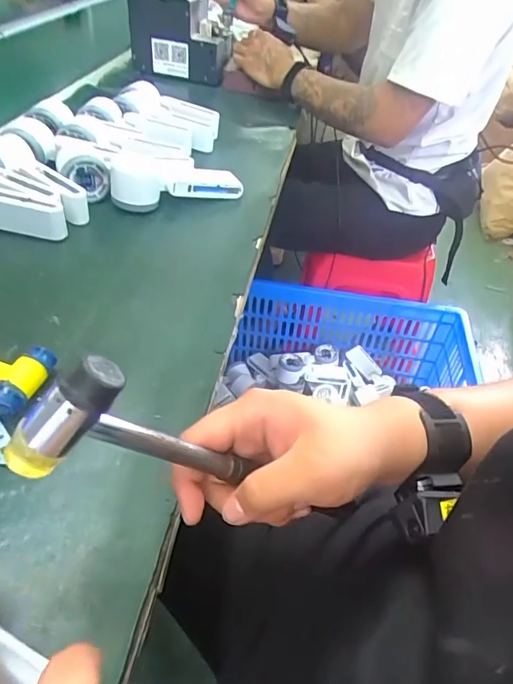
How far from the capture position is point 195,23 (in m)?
0.929

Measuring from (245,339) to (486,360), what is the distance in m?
0.901

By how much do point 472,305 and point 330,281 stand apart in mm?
839

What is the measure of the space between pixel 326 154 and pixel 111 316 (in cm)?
79.2

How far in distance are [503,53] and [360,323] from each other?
1.890ft

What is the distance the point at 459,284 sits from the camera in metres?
1.722

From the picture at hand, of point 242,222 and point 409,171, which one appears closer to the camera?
point 242,222

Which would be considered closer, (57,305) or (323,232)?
(57,305)

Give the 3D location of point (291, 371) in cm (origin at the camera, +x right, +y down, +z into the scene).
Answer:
(8.3, 6.9, 110.0)

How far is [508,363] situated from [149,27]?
4.688ft

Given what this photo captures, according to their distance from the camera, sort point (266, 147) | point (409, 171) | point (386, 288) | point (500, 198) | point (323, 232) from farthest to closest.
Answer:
point (500, 198)
point (386, 288)
point (323, 232)
point (409, 171)
point (266, 147)

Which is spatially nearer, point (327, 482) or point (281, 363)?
point (327, 482)

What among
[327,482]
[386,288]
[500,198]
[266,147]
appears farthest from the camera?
[500,198]

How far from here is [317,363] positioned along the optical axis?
3.737ft

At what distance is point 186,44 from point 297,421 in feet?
2.984

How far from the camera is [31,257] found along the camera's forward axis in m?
0.517

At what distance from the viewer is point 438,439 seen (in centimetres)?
30.7

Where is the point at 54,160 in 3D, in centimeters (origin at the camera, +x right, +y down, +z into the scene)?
(-26.0, -23.3, 61.9)

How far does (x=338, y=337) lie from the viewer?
1.148 metres

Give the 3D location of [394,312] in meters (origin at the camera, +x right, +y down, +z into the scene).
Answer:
(0.317, -0.068, 1.076)

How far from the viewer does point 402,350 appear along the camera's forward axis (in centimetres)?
115.1

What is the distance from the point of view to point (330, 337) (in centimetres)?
115.3

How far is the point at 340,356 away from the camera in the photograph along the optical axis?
3.890 feet
